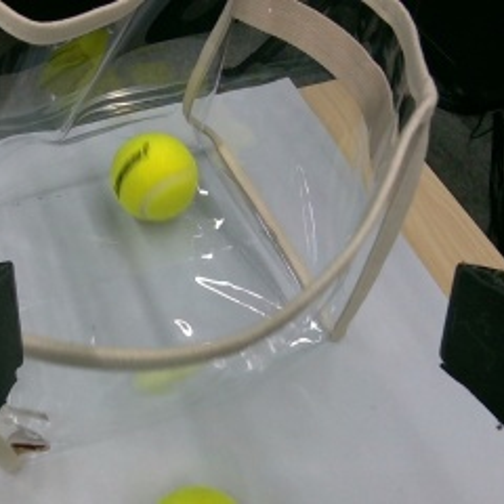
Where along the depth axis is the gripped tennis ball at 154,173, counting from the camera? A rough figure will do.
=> It's roughly 34 centimetres from the lens.
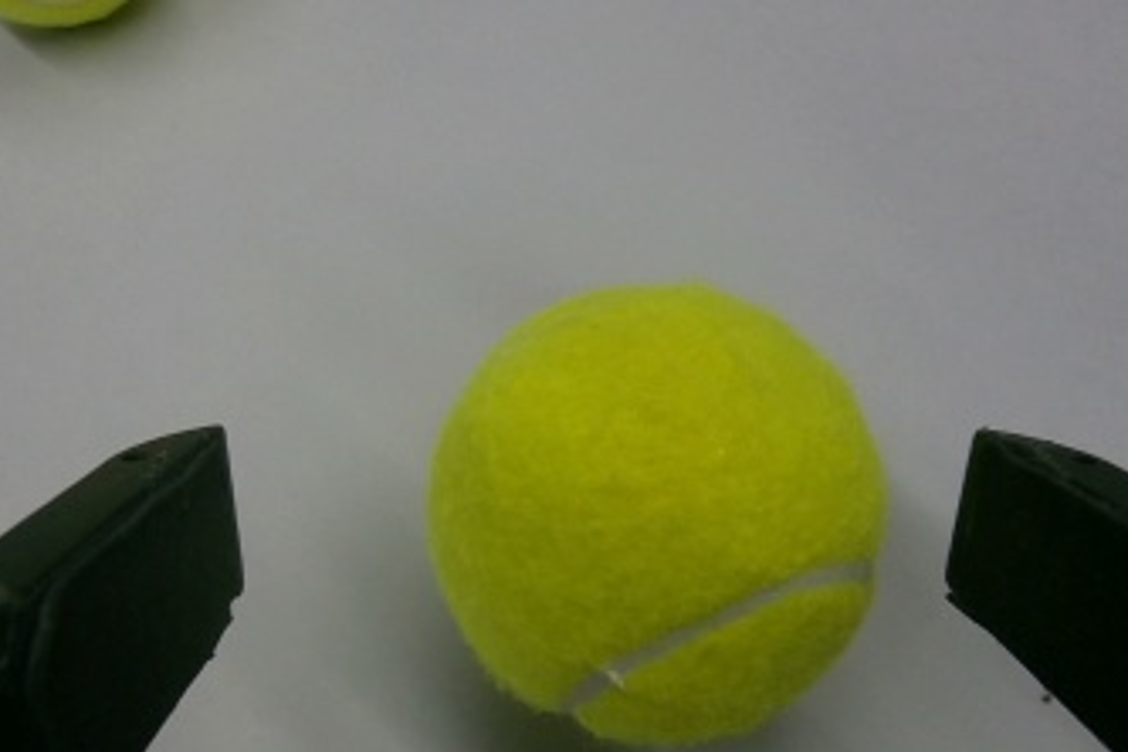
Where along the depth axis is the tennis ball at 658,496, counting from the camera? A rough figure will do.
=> It's roughly 8 centimetres from the lens.
